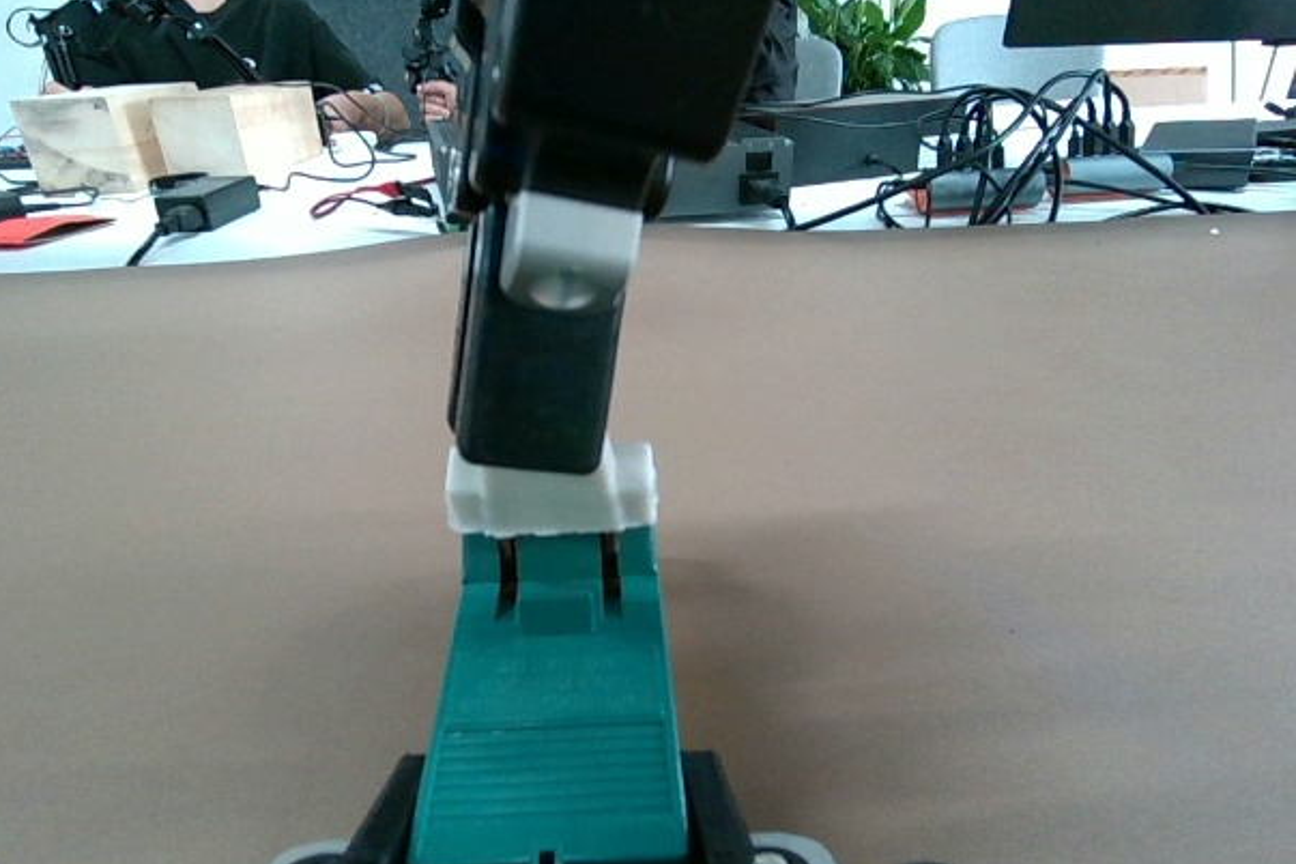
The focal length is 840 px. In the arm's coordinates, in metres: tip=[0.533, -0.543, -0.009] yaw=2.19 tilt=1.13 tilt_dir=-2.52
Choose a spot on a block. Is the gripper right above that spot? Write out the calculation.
Block: at (555, 688)
Going straight down, the gripper lands at: (562, 797)
Offset right in the image ≈ 0.001 m
Offset up in the image ≈ -0.002 m
Image right, in the arm's axes = (cos(yaw), sin(yaw)) = (cos(2.19), sin(2.19)) = (-0.580, 0.814)
Image up, in the arm's axes = (-sin(yaw), cos(yaw)) = (-0.814, -0.580)
Move = offset right × image right + offset up × image up = 0.001 × (-0.580, 0.814) + (-0.002) × (-0.814, -0.580) = (0.001, 0.002) m
New position = tip + move = (0.533, -0.543) + (0.001, 0.002) = (0.534, -0.541) m
Length of the move = √(0.001² + 0.002²) = 0.002 m
Lined up (within 0.02 m)? 0.002 < 0.02, so yes
